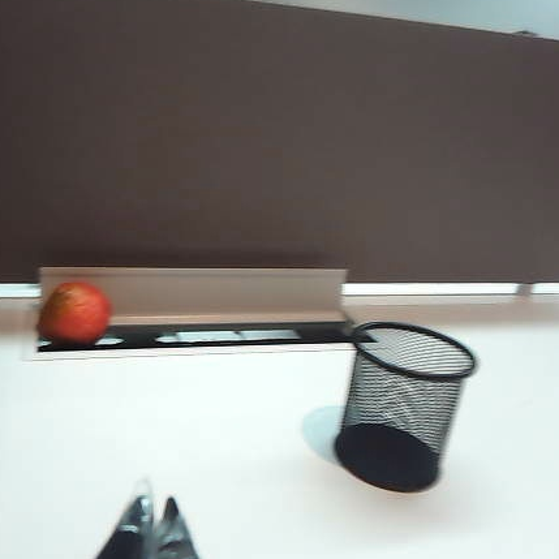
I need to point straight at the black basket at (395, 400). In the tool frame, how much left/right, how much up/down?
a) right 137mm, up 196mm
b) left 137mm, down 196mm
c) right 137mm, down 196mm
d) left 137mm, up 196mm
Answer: c) right 137mm, down 196mm
